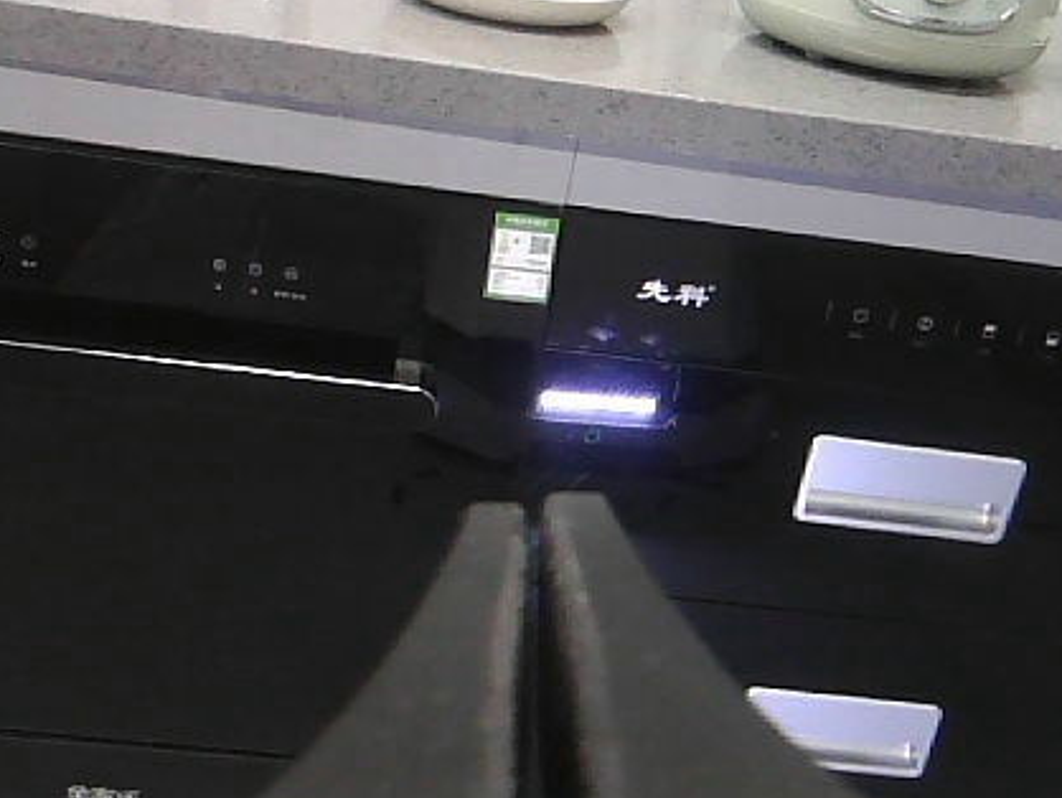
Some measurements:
Q1. In the camera's frame, with x right, y down, z forward, what is the (x, y, z) position of the green-and-white sticker in m?
A1. [-0.005, -0.021, 0.872]

